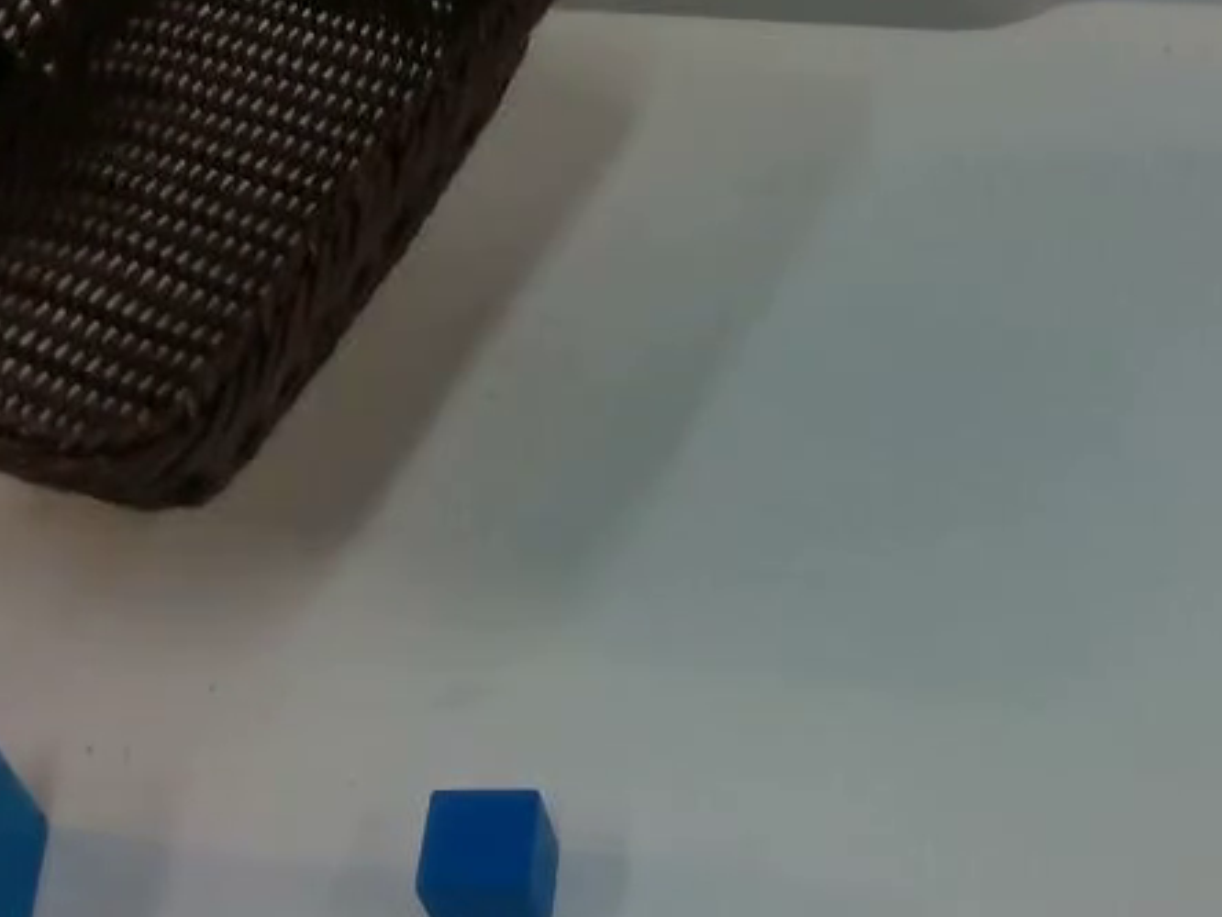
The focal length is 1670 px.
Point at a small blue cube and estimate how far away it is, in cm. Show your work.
Position in the image: (485, 874)
Edges: (419, 866), (557, 866)
Size in pixels = 557 - 419 = 138 px
Actual size: about 3.7 cm
Depth = focal length * actual size / size in pixels = 1670 * 3.7 / 138 = 44.8 cm
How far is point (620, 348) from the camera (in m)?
0.599
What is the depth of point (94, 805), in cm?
48.7
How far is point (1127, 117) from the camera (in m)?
0.671
